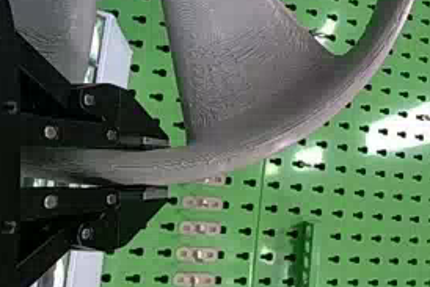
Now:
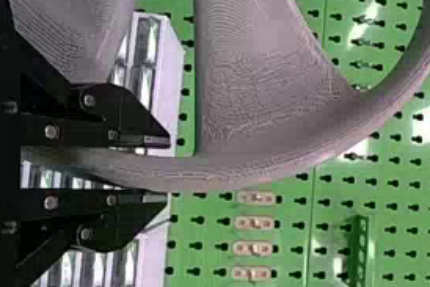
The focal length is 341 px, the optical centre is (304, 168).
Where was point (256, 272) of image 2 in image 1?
[200, 278]
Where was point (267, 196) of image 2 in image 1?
[214, 202]
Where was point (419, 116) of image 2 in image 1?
[365, 128]
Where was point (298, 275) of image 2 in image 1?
[244, 281]
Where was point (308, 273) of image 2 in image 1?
[253, 279]
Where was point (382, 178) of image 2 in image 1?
[329, 186]
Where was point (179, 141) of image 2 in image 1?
hidden
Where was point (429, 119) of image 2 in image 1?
[374, 132]
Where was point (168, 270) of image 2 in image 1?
[105, 277]
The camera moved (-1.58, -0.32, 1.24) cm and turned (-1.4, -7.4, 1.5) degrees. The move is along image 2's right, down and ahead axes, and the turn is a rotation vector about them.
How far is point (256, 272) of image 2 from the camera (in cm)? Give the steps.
Same point in image 1: (200, 278)
Lens distortion: small
With the camera's turn undone = (200, 278) rotated by (1.4, 7.4, -1.5) degrees = (250, 268)
Disparity in x = 250 − 256 = -6 px, too small to triangulate
Estimated depth ≈ 66.9 cm
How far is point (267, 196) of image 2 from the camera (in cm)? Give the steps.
Same point in image 1: (214, 202)
Lens distortion: small
With the camera's turn undone = (214, 202) rotated by (1.4, 7.4, -1.5) degrees = (261, 195)
Disparity in x = 261 − 267 = -6 px, too small to triangulate
Estimated depth ≈ 68.3 cm
